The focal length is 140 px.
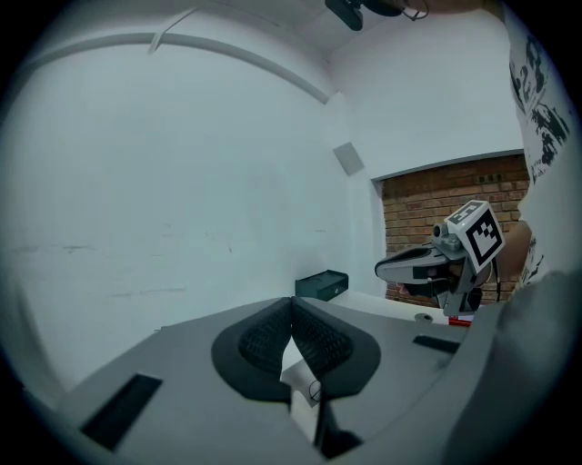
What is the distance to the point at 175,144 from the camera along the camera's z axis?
0.36 meters

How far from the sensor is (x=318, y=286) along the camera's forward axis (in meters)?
0.59

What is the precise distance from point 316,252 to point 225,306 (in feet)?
1.69

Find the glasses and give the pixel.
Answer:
(311, 393)

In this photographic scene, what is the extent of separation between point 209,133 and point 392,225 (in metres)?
1.28

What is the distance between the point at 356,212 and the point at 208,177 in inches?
37.05

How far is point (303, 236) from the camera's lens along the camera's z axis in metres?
0.69

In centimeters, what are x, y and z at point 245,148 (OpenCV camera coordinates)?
(-19.3, -36.2, 52.2)

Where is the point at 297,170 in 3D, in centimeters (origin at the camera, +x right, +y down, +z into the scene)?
(3.6, -32.8, 68.5)

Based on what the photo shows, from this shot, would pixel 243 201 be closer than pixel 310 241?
Yes

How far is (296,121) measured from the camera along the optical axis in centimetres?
69.3

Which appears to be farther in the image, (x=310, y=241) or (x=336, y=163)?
(x=336, y=163)

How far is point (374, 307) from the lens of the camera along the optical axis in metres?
0.47

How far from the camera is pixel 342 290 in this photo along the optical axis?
25.51 inches

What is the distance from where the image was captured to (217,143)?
1.485ft

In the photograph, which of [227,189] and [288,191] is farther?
[288,191]

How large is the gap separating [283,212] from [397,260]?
1.660 ft

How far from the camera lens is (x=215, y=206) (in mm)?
457
